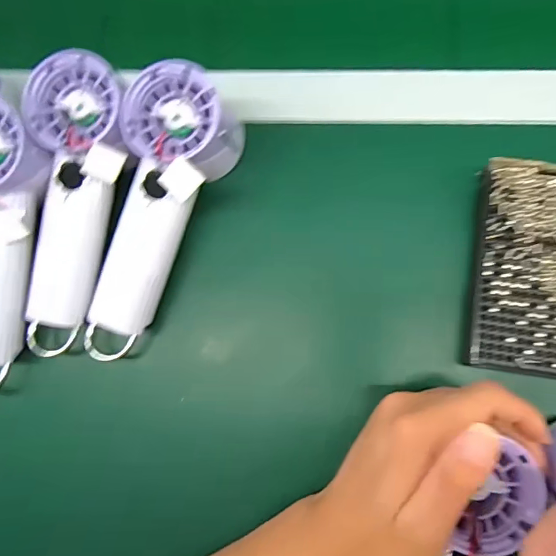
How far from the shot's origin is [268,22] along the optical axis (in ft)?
1.449

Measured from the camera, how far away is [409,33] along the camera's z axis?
491mm

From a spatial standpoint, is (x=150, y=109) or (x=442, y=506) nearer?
(x=442, y=506)

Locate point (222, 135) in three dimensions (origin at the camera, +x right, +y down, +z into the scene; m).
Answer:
(-0.035, -0.092, 0.298)

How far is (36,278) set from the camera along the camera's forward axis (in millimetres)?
327

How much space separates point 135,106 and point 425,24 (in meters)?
0.358

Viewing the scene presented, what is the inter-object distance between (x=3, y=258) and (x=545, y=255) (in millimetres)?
359

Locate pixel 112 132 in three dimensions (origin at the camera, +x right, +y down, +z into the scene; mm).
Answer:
(-103, -92, 296)

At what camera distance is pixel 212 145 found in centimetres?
29.6

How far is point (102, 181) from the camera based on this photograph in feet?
1.018

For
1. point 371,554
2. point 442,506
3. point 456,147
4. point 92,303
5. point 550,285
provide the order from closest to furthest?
1. point 442,506
2. point 371,554
3. point 550,285
4. point 92,303
5. point 456,147

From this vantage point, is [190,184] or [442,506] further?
[190,184]

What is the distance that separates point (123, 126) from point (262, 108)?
0.100 metres

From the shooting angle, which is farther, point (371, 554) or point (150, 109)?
point (150, 109)

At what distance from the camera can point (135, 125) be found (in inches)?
11.71

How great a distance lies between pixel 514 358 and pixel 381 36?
371mm

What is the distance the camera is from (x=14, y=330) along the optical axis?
332 mm

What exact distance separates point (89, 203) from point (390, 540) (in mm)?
270

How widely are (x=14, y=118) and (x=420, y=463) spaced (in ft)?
1.044

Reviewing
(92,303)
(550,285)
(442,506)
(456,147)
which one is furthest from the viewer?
(456,147)

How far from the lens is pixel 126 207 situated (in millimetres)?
315

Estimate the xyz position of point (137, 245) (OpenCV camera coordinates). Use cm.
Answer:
(-9.2, -2.2, 30.9)

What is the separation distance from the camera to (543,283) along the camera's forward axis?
0.955 feet
